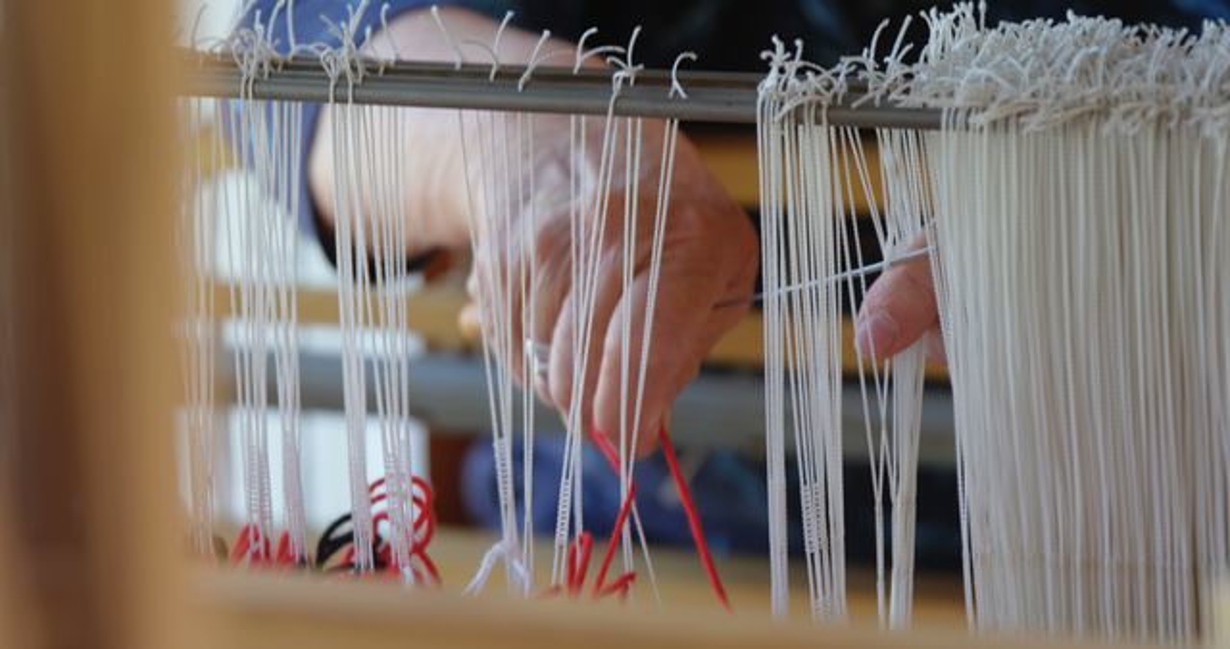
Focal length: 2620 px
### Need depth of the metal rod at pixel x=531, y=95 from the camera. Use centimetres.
101.8 centimetres from the camera.

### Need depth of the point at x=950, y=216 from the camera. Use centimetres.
100.3 centimetres from the camera.

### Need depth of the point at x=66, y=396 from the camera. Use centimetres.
56.9 centimetres from the camera.

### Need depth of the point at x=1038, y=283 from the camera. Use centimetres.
98.9 centimetres from the camera.

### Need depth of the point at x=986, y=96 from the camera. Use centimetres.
97.4 centimetres from the camera.

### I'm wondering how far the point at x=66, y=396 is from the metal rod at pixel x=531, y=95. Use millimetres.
The distance is about 469 millimetres.

